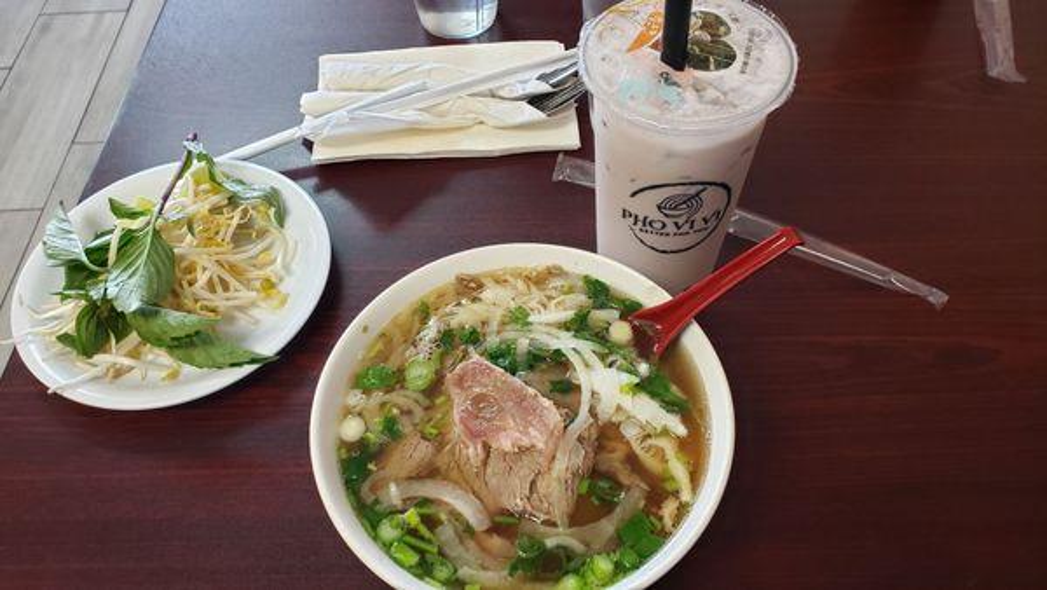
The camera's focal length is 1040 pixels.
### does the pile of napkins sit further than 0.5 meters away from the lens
yes

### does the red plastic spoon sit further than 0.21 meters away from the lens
yes

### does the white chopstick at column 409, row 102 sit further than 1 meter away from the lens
no

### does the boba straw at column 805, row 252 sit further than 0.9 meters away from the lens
no

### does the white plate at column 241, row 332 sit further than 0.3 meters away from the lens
yes

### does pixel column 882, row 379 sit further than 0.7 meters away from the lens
no

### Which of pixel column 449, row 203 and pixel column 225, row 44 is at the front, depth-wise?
Pixel column 449, row 203 is nearer the lens.

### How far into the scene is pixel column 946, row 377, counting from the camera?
Maybe 0.515 meters.

